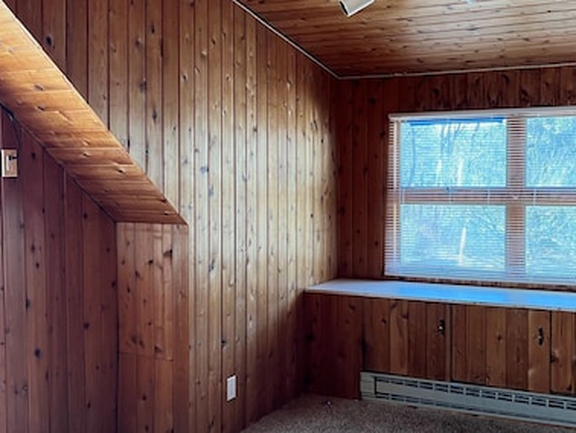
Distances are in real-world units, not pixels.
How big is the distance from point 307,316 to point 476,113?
1.80 metres

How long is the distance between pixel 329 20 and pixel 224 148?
3.24 feet

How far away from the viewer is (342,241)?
4854 mm

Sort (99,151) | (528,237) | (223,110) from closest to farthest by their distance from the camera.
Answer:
(99,151)
(223,110)
(528,237)

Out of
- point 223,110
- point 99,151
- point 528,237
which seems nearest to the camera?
point 99,151

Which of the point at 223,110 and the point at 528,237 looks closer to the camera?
the point at 223,110

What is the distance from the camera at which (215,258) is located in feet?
11.5

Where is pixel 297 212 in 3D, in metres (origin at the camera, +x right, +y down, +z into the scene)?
(0.07, -0.03, 4.33)

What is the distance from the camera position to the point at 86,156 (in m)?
3.05

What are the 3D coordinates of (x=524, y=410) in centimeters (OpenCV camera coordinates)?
(141, 116, 376)

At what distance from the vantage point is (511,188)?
429 centimetres

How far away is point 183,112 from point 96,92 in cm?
58

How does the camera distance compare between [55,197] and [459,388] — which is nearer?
[55,197]

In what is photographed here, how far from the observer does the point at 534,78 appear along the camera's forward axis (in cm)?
417

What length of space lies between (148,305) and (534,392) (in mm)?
2269

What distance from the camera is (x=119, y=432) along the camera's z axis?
357 cm

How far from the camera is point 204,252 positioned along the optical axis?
3.43 m

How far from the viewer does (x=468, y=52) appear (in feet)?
13.2

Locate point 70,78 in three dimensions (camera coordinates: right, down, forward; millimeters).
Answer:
(-855, -547, 2665)

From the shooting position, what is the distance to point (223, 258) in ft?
11.7

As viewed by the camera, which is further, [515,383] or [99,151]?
[515,383]

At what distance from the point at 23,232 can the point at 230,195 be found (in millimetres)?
1066

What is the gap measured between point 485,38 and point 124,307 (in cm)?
257
